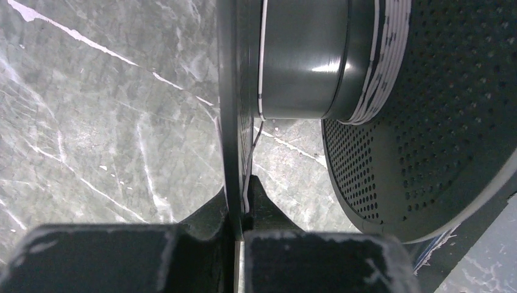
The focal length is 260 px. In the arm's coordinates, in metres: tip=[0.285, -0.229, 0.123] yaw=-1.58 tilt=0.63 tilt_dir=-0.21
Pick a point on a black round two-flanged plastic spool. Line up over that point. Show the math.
Black round two-flanged plastic spool: at (420, 164)
Spot straight below the gripper: (235, 135)
Error right in the picture ~ 0.061 m
Error up in the picture ~ 0.025 m, after correcting for the viewing angle (in raw pixels, the point is below the landing spot)
Picture right, in the arm's axes = (cos(yaw), sin(yaw)) = (cos(-1.58), sin(-1.58)) = (-0.009, -1.000)
Picture up, in the arm's axes = (-sin(yaw), cos(yaw)) = (1.000, -0.009)
Move = error right * picture right + error up * picture up = 0.061 * (-0.009, -1.000) + 0.025 * (1.000, -0.009) = (0.024, -0.061) m
Goal = tip + move = (0.285, -0.229) + (0.024, -0.061) = (0.309, -0.290) m
Distance to move = sqrt(0.024**2 + (-0.061)**2) = 0.066 m
Already lined up (within 0.02 m)? 0.066 >= 0.02, so no
